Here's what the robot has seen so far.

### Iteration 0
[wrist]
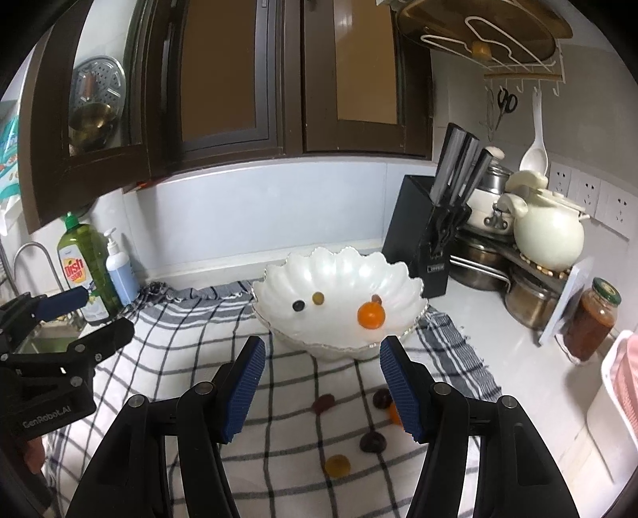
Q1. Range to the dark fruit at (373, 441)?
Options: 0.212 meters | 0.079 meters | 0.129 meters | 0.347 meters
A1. 0.212 meters

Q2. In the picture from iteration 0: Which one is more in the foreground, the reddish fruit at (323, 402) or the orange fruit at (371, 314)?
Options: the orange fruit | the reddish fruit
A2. the reddish fruit


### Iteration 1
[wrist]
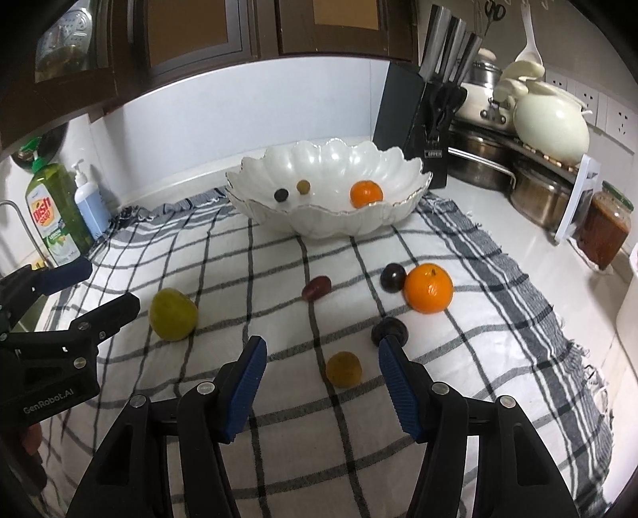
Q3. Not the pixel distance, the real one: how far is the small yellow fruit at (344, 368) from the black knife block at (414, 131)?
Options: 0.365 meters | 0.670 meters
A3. 0.365 meters

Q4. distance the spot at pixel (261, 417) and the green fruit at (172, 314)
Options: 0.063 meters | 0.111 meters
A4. 0.111 meters

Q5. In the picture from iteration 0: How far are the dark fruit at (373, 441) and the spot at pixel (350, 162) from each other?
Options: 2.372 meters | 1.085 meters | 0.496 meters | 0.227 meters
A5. 0.496 meters

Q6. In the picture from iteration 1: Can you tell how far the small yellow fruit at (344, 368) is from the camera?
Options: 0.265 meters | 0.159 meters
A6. 0.159 meters


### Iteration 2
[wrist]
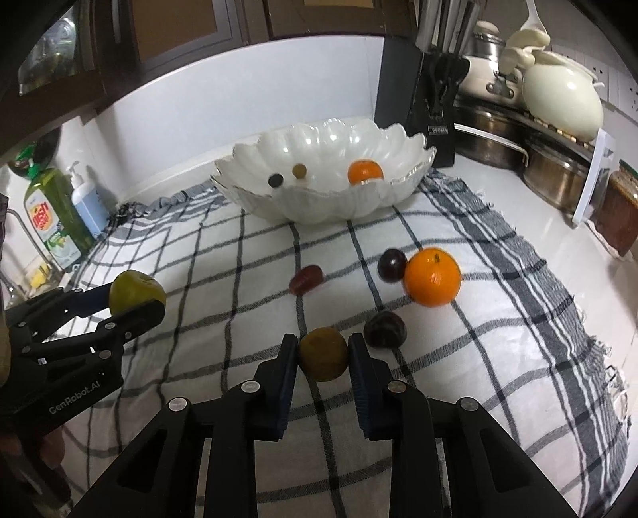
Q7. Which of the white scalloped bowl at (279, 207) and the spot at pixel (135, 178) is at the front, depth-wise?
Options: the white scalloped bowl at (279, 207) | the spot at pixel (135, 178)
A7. the white scalloped bowl at (279, 207)

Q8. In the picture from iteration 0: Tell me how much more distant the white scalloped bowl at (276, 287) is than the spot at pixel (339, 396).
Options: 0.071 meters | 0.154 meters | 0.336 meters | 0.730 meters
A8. 0.154 meters

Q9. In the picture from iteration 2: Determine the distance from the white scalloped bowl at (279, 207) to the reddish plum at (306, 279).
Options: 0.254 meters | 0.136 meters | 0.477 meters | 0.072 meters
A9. 0.072 meters

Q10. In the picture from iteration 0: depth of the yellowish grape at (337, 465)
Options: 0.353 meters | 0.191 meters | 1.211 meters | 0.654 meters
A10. 0.191 meters

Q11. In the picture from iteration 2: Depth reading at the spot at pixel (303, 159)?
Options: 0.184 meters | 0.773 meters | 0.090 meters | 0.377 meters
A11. 0.377 meters

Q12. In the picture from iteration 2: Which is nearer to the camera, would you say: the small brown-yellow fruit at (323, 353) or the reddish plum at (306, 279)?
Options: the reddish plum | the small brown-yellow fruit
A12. the small brown-yellow fruit

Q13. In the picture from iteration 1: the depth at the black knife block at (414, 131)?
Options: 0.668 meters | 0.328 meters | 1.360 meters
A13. 0.328 meters

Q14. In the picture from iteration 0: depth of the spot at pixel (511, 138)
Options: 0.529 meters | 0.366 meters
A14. 0.366 meters

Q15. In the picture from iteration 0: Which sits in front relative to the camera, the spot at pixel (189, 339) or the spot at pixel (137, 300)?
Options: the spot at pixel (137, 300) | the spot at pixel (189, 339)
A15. the spot at pixel (189, 339)

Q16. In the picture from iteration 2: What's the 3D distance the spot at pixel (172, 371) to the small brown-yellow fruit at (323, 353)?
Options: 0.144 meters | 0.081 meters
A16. 0.144 meters

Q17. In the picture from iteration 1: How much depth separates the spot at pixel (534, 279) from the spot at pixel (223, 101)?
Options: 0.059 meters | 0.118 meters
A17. 0.118 meters

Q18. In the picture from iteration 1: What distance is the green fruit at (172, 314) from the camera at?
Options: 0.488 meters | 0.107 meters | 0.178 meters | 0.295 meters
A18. 0.178 meters

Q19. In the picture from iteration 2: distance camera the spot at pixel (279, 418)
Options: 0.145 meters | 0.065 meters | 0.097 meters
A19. 0.065 meters

